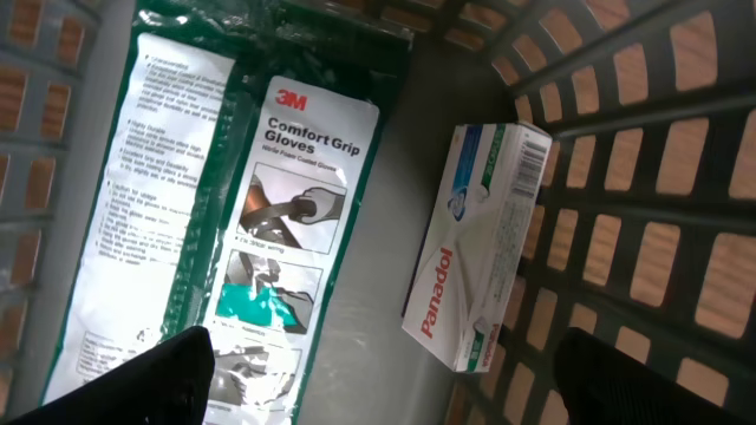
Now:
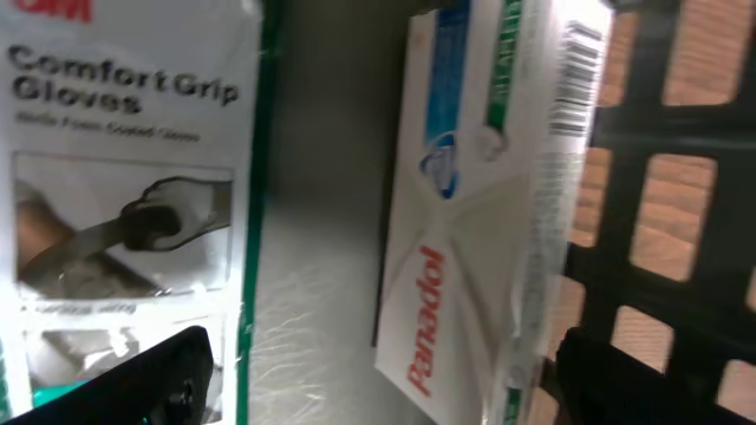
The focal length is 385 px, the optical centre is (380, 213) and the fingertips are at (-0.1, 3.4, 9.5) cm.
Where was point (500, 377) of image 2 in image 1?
[471, 321]
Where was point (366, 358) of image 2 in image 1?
[397, 323]
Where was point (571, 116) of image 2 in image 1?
[525, 186]
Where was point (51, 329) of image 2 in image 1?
[243, 251]
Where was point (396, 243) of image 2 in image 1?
[427, 248]
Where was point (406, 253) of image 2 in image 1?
[432, 252]
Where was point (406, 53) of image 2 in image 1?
[450, 145]
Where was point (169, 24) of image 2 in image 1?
[336, 115]
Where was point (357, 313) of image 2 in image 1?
[397, 294]
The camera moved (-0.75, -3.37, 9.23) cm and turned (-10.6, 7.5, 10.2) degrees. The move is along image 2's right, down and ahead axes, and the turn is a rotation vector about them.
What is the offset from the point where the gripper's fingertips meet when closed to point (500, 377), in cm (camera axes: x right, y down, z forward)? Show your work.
Match in image 1: (471, 321)
Lens distortion: small
Corrected for the turn = (471, 321) rotated by (10.6, -7.5, -10.2) degrees = (428, 233)
Shift in y = 233 - 377 = -144 px
Pixels from centre = 233 - 213 = 20 px
Depth = (focal length · move down - pixels from centre · move ahead) / shift = (385 · (-3.37) - 20 · 9.23) / (-144) = (-1297.45 - 184.6) / (-144) = -1482.05 / (-144) = 10.3 cm
Right of the camera = (x - centre x) · depth / focal length = (500 - 380) · 10.3 / 385 = 3.2 cm
Down from the camera = (y - centre y) · depth / focal length = (377 - 213) · 10.3 / 385 = 4.4 cm
Offset = (right, down, depth) - fingertips = (3.2, 4.4, 10.3) - (-0.1, 3.4, 9.5) = (3.3, 1.0, 0.8) cm
Between the fingers? maybe
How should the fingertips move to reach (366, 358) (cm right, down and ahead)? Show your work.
Match in image 1: (397, 323)
Lens distortion: small
Corrected for the turn = (397, 323) rotated by (10.6, -7.5, -10.2) degrees = (359, 249)
Shift in y = 249 - 358 = -109 px
Pixels from centre = 249 - 213 = 36 px
Depth = (focal length · move down - pixels from centre · move ahead) / shift = (385 · (-3.37) - 36 · 9.23) / (-109) = (-1297.45 - 332.28) / (-109) = -1629.73 / (-109) = 15.0 cm
Right of the camera = (x - centre x) · depth / focal length = (366 - 380) · 15.0 / 385 = -0.5 cm
Down from the camera = (y - centre y) · depth / focal length = (358 - 213) · 15.0 / 385 = 5.6 cm
Offset = (right, down, depth) - fingertips = (-0.5, 5.6, 15.0) - (-0.1, 3.4, 9.5) = (-0.4, 2.2, 5.5) cm
Between the fingers? no
